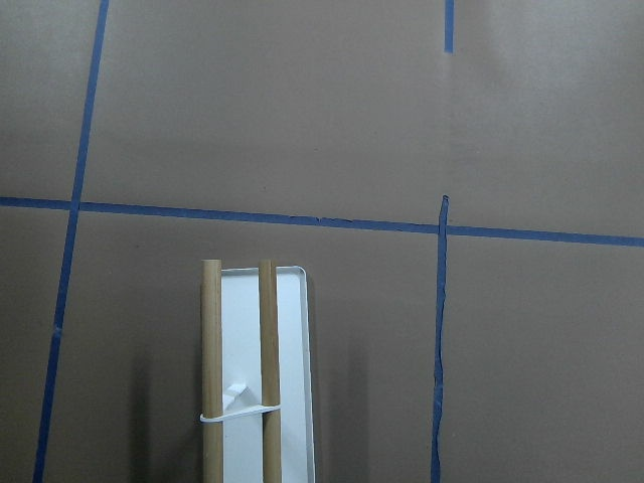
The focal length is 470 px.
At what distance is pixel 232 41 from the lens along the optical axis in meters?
0.54

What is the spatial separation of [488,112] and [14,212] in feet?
1.76

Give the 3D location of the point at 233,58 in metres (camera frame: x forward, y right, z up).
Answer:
(0.536, -0.101, 0.212)

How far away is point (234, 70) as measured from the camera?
53.4cm

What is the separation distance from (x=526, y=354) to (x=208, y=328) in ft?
1.09

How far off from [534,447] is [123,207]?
1.641ft

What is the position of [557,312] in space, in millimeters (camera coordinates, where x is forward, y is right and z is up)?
(495, 249, -72)

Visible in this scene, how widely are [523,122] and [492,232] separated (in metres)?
0.13

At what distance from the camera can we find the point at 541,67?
0.53 metres

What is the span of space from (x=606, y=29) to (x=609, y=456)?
0.47 metres

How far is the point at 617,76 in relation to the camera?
532 millimetres

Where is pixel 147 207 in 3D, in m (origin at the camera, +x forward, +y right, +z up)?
(0.512, -0.191, 0.040)

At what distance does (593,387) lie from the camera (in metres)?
0.48

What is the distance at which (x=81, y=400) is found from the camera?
48.2cm

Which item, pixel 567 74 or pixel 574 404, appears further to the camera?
pixel 567 74

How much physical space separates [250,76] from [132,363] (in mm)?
339

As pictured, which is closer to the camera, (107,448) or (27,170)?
(107,448)

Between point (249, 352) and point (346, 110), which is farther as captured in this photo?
point (346, 110)

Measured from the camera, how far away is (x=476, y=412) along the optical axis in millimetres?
480

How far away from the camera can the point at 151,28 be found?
542 mm

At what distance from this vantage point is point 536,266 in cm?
50.2
